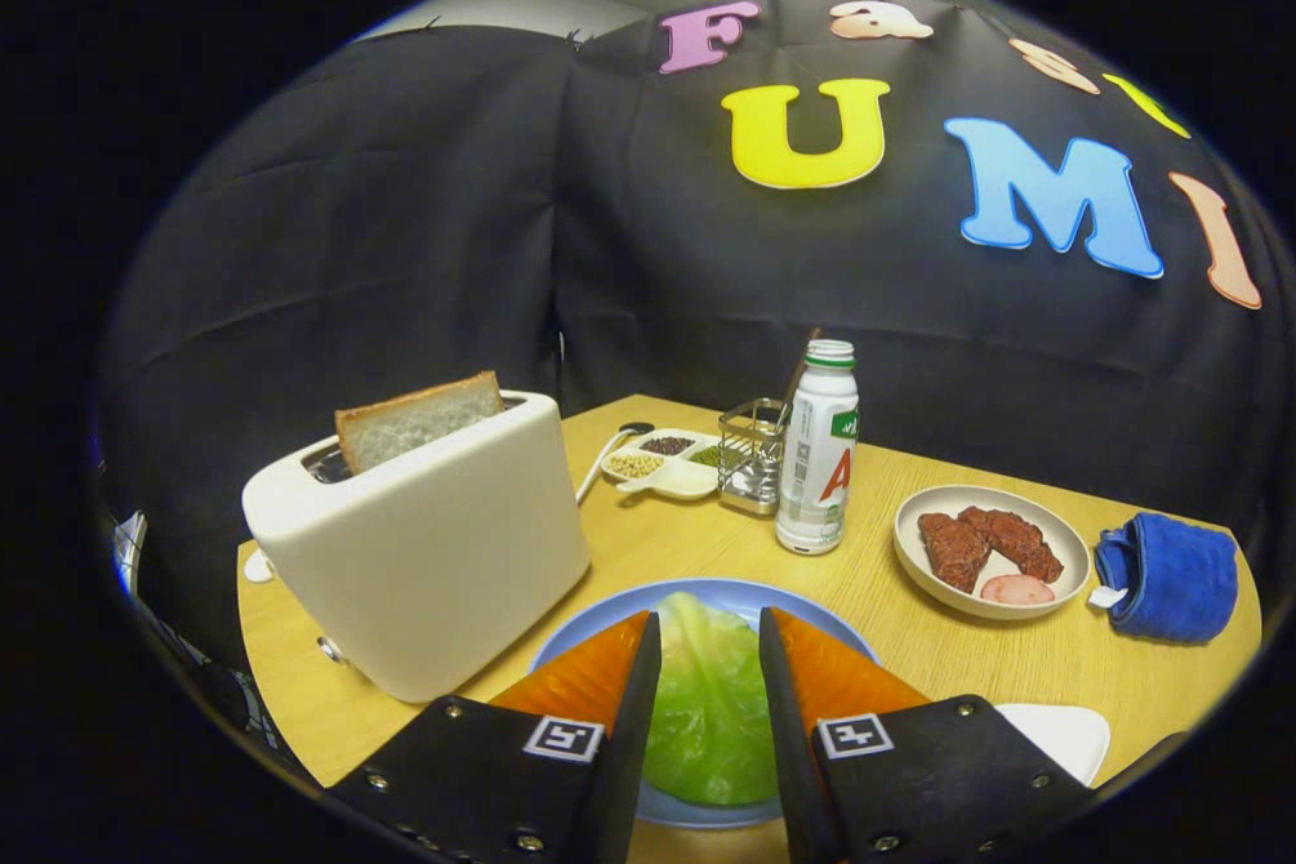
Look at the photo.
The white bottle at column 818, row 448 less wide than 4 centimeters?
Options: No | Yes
No
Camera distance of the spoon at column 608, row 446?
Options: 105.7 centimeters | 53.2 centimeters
53.2 centimeters
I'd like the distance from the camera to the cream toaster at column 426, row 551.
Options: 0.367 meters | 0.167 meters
0.167 meters
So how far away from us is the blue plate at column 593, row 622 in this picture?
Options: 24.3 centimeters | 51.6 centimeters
24.3 centimeters
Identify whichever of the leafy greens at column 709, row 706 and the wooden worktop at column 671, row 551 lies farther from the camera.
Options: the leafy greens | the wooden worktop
the wooden worktop
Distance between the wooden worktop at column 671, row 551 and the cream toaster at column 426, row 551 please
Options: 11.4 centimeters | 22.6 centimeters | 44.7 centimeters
22.6 centimeters
